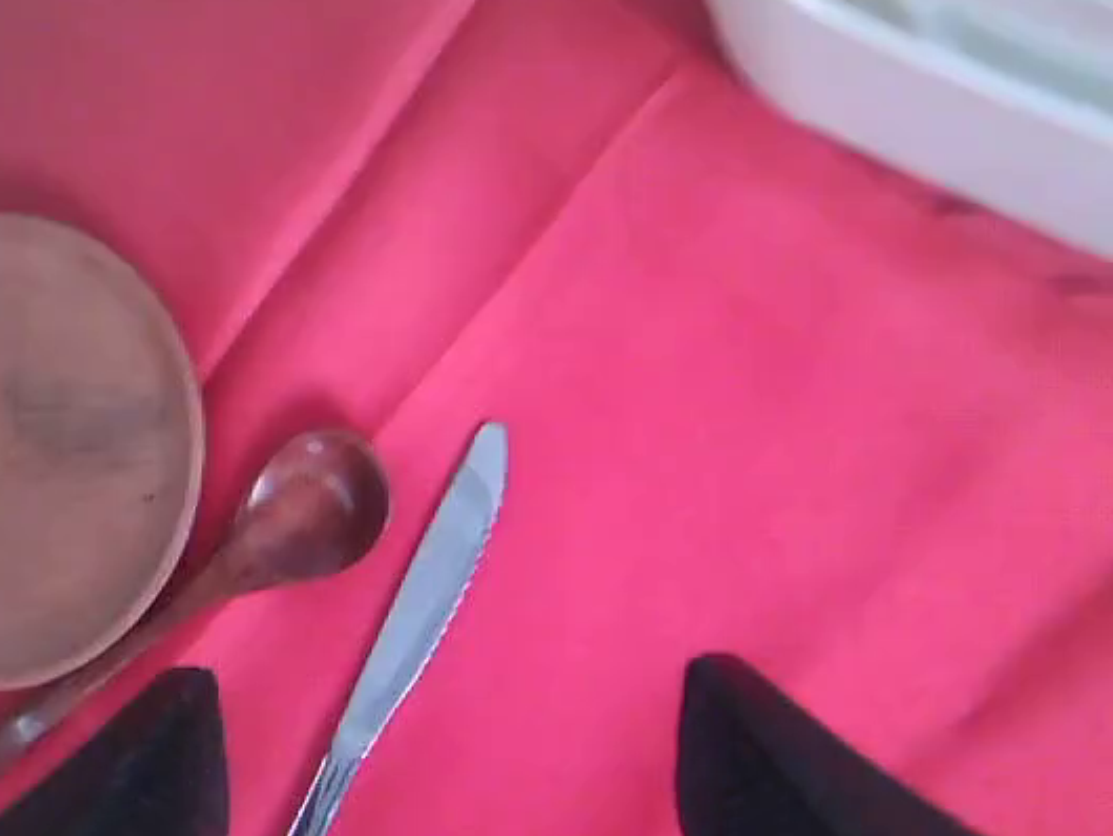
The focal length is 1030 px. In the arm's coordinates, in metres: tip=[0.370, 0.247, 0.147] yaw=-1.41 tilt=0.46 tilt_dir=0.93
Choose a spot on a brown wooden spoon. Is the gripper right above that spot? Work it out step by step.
Brown wooden spoon: pixel (311, 515)
Spot straight below the gripper: (633, 562)
Gap right in the picture ~ -0.092 m
Gap up in the picture ~ 0.009 m
Picture right, in the arm's axes = (cos(yaw), sin(yaw)) = (cos(-1.41), sin(-1.41)) = (0.160, -0.987)
Picture up, in the arm's axes = (-sin(yaw), cos(yaw)) = (0.987, 0.160)
Move = gap right * picture right + gap up * picture up = -0.092 * (0.160, -0.987) + 0.009 * (0.987, 0.160) = (-0.006, 0.092) m
Target = tip + move = (0.370, 0.247) + (-0.006, 0.092) = (0.364, 0.339) m
Distance to move = sqrt((-0.006)**2 + 0.092**2) = 0.092 m
Lined up (within 0.02 m)? 0.092 >= 0.02, so no
